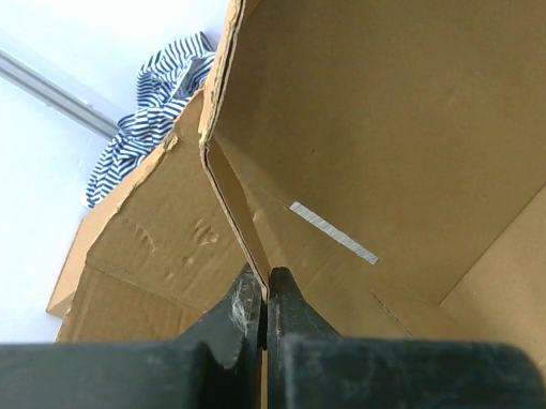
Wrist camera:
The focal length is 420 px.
From where this photo was taken, how far away is the point at <392, 287>? -> 21.7 cm.
Can you estimate how far the point at <132, 296> is from the point at <257, 92>? -> 9.7 cm.
Is it more than 30 cm from the camera to the point at <257, 92>? (yes/no) -> No.
the depth at the point at <130, 200>? -> 15.9 cm.
Depth to the point at <307, 149>, please. -> 16.7 cm.
At what distance from the camera does the point at <132, 296> appear? -> 17.3 cm.
